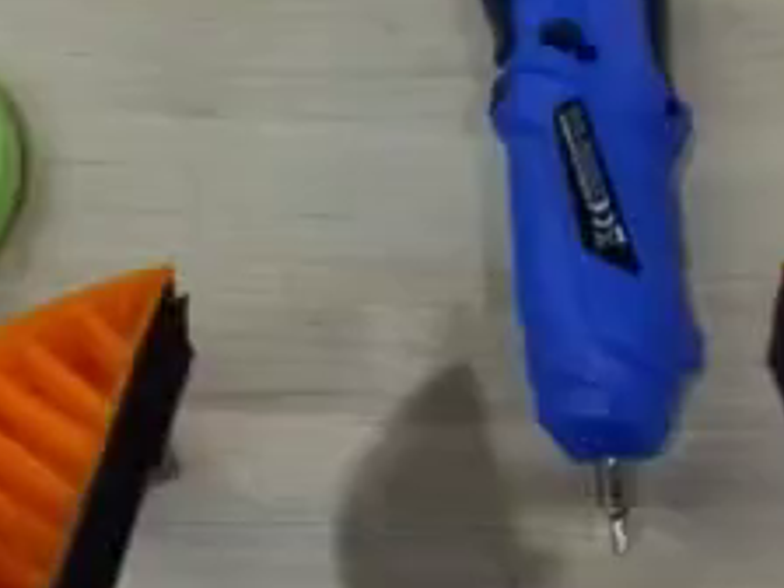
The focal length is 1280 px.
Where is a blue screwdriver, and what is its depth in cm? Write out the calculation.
Pixel: (586, 106)
Edge pixels: (509, 173), (679, 151)
Size in pixels = sqrt((679 - 509)^2 + (173 - 151)^2) = 171 px
True size: about 4.8 cm
Distance = focal length * true size / size in pixels = 1280 * 4.8 / 171 = 35.9 cm
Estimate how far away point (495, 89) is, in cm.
37.1
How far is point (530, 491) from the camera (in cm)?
37.1
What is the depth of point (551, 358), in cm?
34.1
